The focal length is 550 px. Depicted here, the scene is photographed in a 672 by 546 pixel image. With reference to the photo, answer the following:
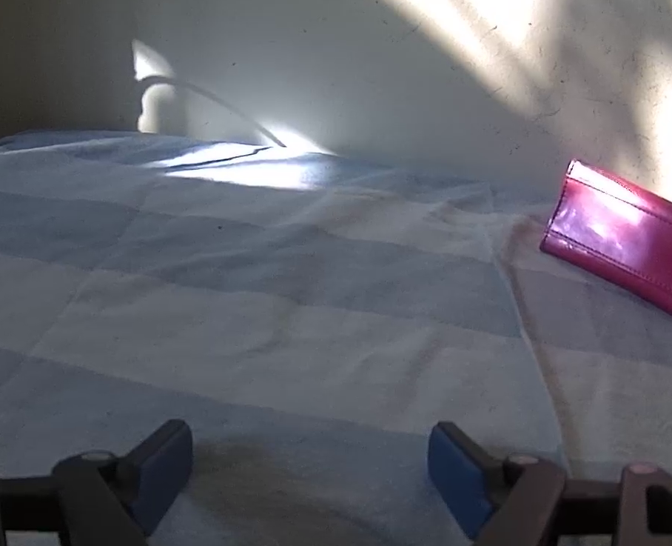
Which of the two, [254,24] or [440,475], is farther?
[254,24]

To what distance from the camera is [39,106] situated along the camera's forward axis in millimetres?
386

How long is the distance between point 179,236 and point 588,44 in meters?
0.275

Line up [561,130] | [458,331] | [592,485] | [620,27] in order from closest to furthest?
1. [592,485]
2. [458,331]
3. [620,27]
4. [561,130]

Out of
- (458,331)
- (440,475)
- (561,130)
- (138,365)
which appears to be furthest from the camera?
(561,130)

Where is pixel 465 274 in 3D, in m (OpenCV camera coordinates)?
(0.061, 0.000, 0.253)

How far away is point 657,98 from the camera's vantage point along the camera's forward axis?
0.314 meters

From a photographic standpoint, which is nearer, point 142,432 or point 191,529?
point 191,529

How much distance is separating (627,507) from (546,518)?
1.5cm

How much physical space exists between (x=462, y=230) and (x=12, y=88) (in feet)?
1.195

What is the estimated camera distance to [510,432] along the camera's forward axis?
6.79 inches

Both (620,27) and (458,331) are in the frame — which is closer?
(458,331)

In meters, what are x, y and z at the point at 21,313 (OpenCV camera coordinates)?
(-0.129, 0.016, 0.201)

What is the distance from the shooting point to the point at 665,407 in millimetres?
187

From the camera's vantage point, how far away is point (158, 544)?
12.8 cm

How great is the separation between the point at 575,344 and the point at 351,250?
0.367ft

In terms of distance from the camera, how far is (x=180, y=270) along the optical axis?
0.775 ft

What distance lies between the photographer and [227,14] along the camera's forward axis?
335 millimetres

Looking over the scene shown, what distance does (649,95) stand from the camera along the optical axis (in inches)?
12.39

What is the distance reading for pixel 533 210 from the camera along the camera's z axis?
0.330m

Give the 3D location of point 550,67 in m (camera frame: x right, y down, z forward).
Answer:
(0.139, -0.133, 0.320)

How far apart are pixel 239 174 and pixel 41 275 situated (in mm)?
142

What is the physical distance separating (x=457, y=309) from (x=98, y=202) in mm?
198
